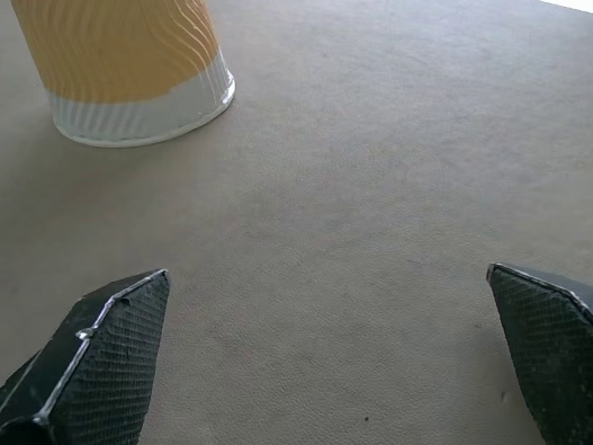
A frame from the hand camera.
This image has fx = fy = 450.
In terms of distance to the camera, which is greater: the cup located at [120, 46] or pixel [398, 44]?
It would be pixel [398, 44].
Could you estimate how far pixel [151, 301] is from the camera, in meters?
Approximately 0.087 meters.
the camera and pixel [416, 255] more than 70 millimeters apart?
Yep
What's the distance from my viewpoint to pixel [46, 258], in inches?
Close to 5.0 inches.
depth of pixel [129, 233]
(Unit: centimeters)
Approximately 13.2 centimeters.
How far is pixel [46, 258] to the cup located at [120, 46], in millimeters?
About 73 millimeters, straight-line.
